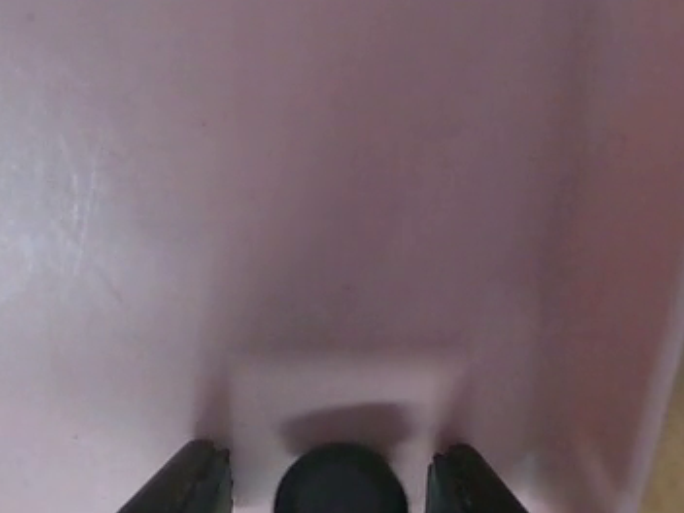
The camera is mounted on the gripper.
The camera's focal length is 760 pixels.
The distance from the camera to the point at (x=374, y=111) is 7cm.
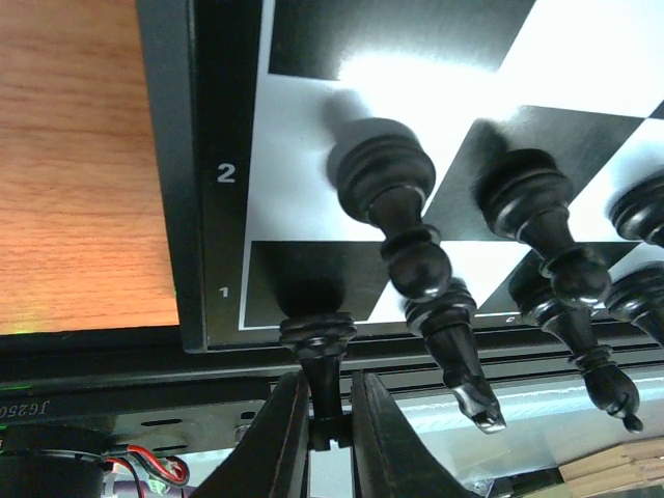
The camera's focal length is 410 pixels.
The distance from the camera to the point at (x=532, y=168) is 7cm.
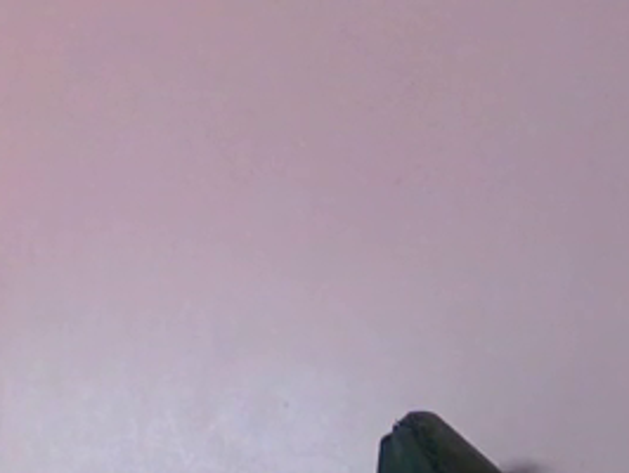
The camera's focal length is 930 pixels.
The distance from the camera to the point at (x=533, y=83) is 27cm.
